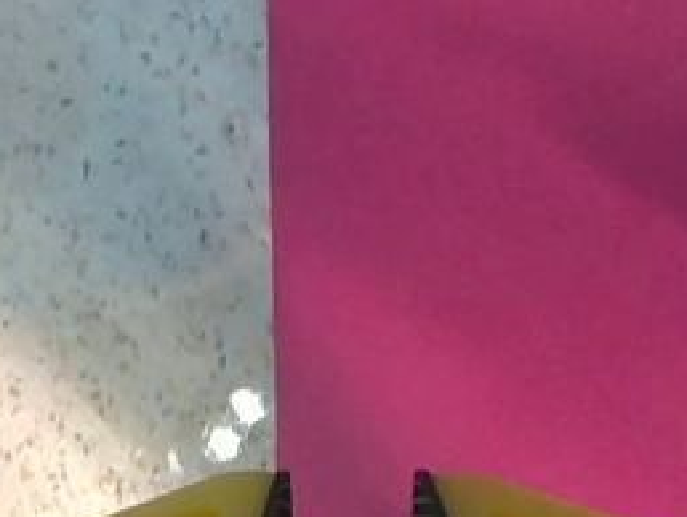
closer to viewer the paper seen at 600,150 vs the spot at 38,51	the paper seen at 600,150
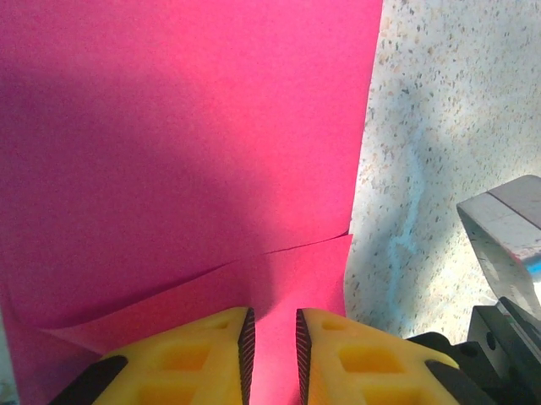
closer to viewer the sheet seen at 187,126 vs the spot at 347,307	the sheet seen at 187,126
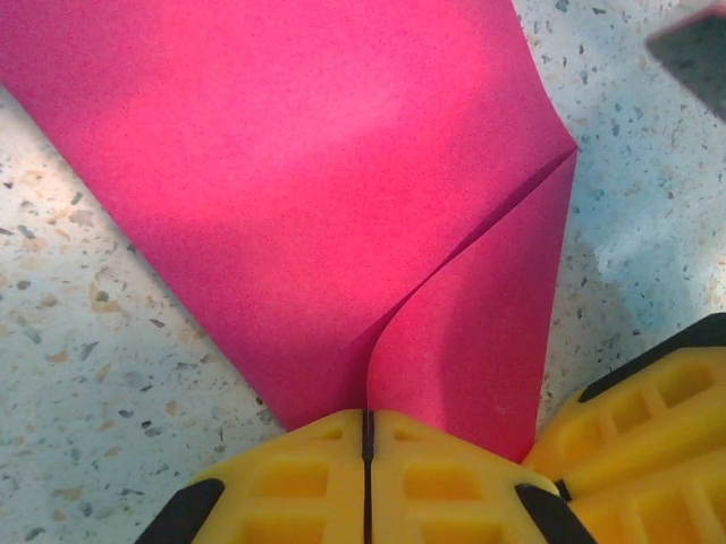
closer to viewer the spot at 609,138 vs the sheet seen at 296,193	the sheet seen at 296,193
